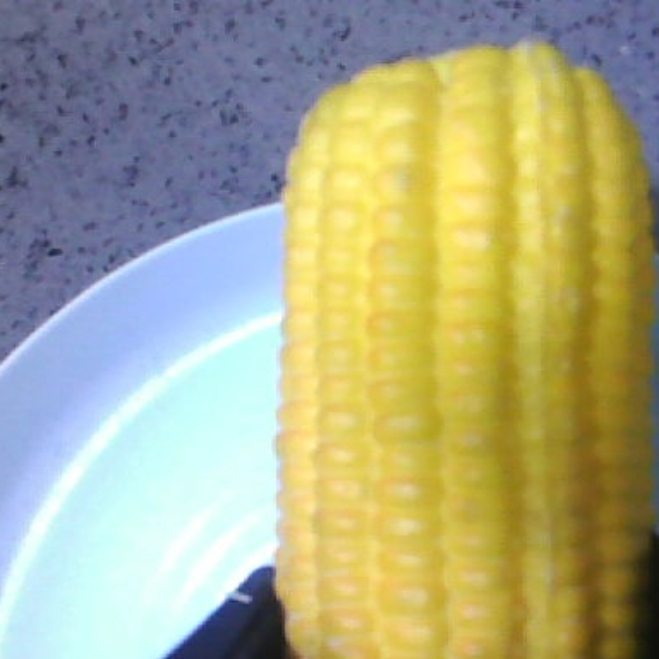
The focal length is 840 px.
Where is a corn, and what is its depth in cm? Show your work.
Position in the image: (464, 438)
Edges: (280, 432), (649, 434)
Apparent size = √((649 − 280)² + (434 − 432)²) = 369 px
True size ≈ 4.6 cm
Distance = focal length × true size / apparent size = 840 × 4.6 / 369 = 10.5 cm
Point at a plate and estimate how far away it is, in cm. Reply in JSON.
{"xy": [93, 501], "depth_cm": 16.5}
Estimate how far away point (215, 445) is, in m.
0.164
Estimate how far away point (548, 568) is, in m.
0.096
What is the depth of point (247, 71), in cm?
18.7
